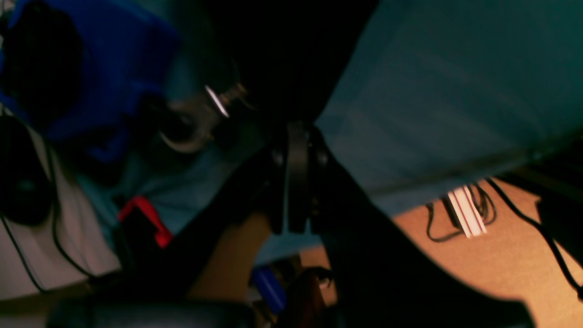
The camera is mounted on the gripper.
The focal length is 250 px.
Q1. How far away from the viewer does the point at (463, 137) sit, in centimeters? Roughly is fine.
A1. 14 cm

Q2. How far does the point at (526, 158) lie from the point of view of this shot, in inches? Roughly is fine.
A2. 5 in

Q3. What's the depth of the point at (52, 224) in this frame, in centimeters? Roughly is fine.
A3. 24 cm

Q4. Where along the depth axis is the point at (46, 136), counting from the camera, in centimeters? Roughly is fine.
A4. 16 cm

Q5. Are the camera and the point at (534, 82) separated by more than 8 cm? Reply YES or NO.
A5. YES

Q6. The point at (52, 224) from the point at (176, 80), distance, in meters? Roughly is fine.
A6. 0.21 m

